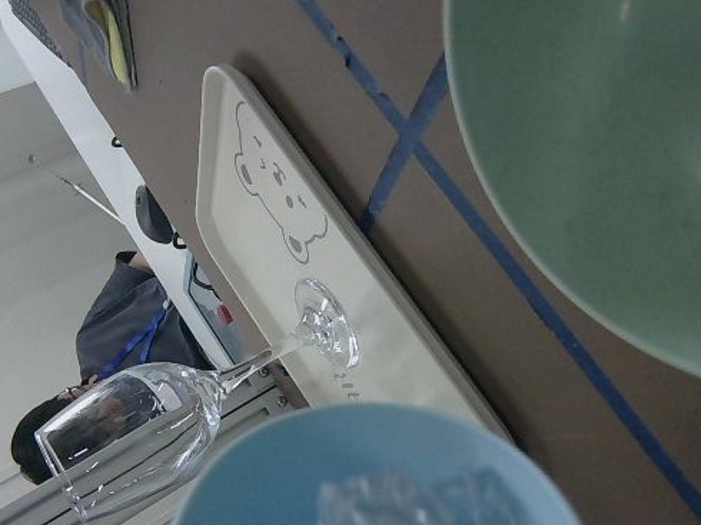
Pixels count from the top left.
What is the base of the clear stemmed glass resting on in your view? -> It is resting on the pale tray.
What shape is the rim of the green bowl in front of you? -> Round
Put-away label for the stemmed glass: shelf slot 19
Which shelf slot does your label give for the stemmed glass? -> The label gives shelf slot 19.
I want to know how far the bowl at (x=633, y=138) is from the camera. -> About 183 millimeters from the camera.
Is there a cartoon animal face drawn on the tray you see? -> Yes, there is.
